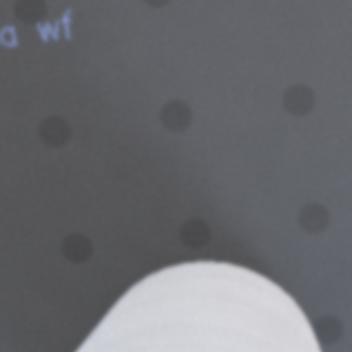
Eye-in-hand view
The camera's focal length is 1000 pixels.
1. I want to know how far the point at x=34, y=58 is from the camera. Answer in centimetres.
20.4 centimetres
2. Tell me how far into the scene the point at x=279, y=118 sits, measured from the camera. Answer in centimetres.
20.2 centimetres
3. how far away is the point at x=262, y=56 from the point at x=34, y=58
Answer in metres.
0.046 metres
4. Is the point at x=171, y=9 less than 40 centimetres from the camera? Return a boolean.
True
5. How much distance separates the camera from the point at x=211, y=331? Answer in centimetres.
16.2 centimetres
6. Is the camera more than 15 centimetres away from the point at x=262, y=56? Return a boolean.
True
